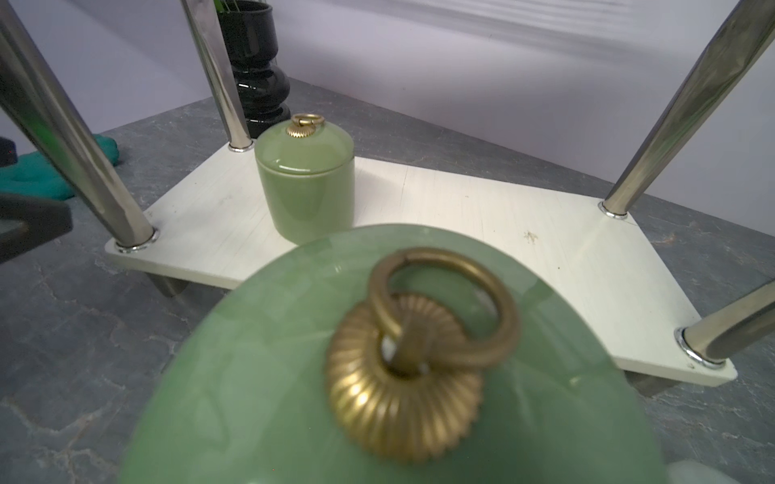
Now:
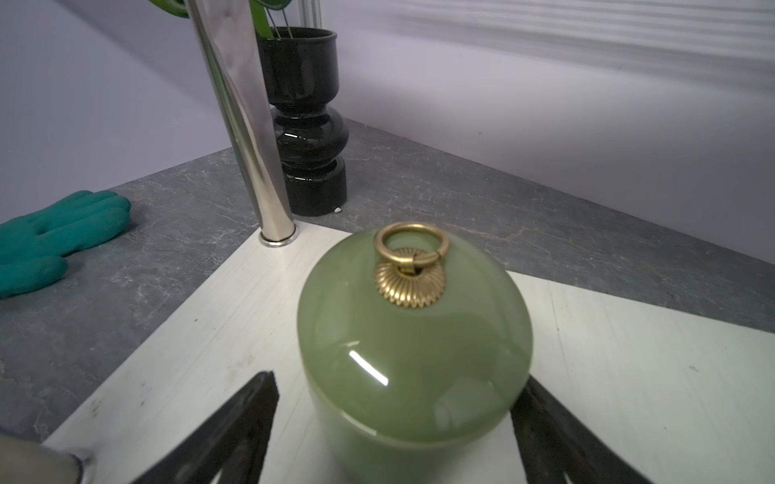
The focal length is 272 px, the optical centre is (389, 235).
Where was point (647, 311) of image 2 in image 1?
[462, 180]
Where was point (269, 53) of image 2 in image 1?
[222, 23]
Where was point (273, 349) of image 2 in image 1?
[243, 193]
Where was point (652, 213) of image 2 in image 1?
[519, 145]
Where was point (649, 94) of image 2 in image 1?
[506, 55]
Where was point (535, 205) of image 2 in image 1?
[438, 142]
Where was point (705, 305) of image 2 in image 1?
hidden
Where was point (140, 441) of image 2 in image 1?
[178, 230]
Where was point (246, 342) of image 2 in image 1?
[227, 196]
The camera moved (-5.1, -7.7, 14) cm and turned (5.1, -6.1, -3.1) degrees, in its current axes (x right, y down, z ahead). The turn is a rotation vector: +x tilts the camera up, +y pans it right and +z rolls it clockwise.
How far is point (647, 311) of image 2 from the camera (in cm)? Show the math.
Same point in image 1: (462, 180)
Lens distortion: small
Without the rotation = (462, 180) rotated by (-5.1, 6.1, 3.1) degrees = (495, 208)
Parallax in x = 495 - 647 = -152 px
Pixels from centre = 495 - 389 = 106 px
Depth = (focal length * move right - pixels from centre * move ahead) / parallax = (272 * (-5.1) - 106 * 14) / (-152) = (-1387.2 - 1484) / (-152) = -2871.2 / (-152) = 18.9 cm
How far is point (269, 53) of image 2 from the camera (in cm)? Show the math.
Same point in image 1: (222, 23)
Lens distortion: small, but non-square pixels can throw off triangulation
Estimated depth ~ 22.5 cm
